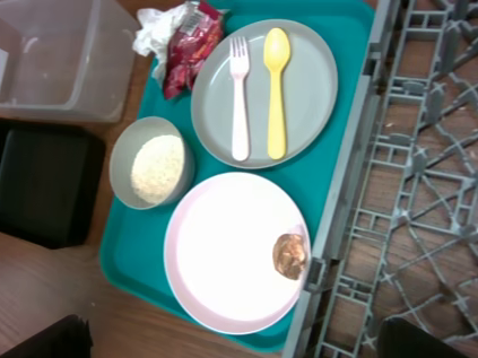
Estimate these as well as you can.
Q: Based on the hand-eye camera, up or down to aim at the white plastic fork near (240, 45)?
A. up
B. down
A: A.
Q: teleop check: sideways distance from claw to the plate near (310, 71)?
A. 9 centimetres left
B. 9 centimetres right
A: B.
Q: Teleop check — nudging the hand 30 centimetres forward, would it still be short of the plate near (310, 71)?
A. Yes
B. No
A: A.
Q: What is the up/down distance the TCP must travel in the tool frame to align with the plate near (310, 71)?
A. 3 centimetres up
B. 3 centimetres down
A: A.
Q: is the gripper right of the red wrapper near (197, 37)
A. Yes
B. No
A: A.
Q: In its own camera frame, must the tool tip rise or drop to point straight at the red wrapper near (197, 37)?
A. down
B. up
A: B.
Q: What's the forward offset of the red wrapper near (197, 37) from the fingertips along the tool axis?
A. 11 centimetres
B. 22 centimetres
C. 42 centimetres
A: C.
